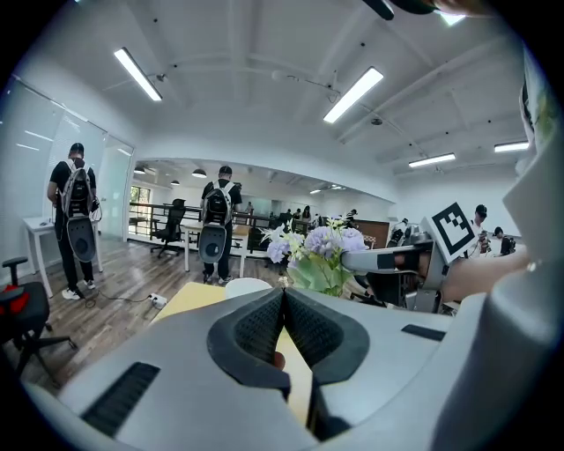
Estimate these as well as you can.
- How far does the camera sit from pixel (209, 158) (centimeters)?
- 286.6 cm
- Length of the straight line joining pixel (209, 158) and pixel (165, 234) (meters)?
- 2.032 m
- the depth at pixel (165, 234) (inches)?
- 86.1 in
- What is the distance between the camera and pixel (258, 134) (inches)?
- 122.5 in
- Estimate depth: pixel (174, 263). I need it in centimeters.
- 207.5 cm
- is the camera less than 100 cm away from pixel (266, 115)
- no
